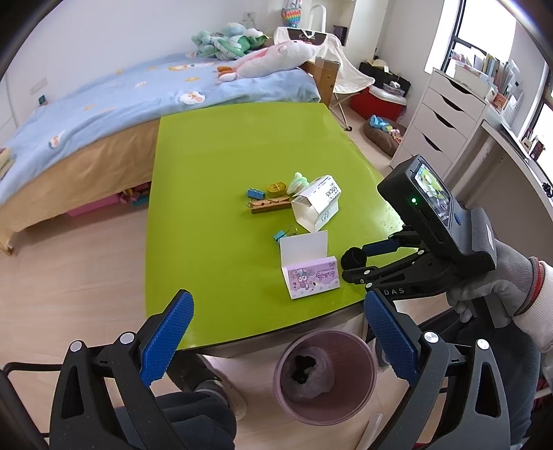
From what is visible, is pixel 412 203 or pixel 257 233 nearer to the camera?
pixel 412 203

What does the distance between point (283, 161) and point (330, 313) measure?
28.0 centimetres

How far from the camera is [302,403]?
410mm

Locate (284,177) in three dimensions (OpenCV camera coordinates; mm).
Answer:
(10, -100, 361)

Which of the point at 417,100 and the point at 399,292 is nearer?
the point at 399,292

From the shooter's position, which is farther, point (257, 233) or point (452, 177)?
point (452, 177)

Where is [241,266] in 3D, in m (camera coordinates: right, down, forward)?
(-0.047, 0.039, 0.259)

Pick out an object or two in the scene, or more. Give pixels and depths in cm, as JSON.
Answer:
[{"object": "bed", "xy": [138, 100], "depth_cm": 47.5}, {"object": "pink bin", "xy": [325, 374], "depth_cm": 48.4}]

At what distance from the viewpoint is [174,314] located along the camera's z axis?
0.284 ft

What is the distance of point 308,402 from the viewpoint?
0.418 meters

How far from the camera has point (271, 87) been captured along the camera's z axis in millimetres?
556

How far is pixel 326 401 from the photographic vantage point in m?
0.398

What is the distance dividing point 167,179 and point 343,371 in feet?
1.956

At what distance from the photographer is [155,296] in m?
0.233

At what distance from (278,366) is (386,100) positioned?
69.81 inches

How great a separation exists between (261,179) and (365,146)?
3.788ft

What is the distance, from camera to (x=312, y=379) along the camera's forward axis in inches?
18.68

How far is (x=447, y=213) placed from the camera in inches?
5.00
